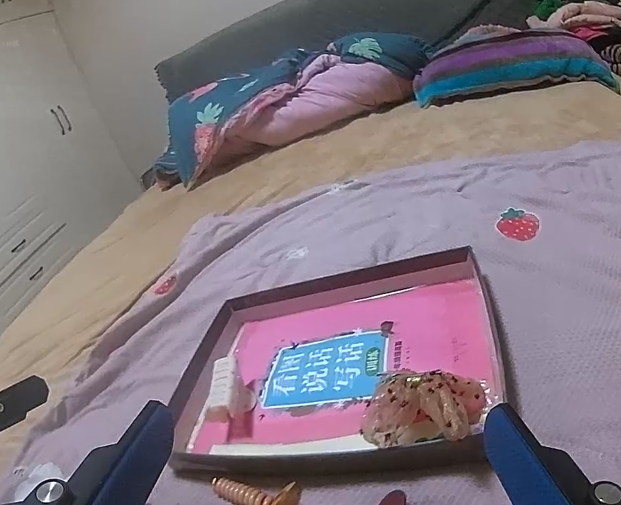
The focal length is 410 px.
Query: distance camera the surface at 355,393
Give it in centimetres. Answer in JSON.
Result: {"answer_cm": 34.2}
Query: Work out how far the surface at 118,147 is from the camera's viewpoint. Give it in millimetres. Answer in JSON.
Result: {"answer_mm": 2819}
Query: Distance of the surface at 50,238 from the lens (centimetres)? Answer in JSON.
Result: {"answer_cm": 219.0}
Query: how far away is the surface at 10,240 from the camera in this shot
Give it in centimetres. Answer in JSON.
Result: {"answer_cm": 191.9}
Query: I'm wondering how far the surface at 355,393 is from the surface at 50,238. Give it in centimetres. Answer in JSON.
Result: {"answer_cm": 251.7}
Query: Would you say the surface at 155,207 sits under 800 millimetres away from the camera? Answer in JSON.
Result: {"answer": false}
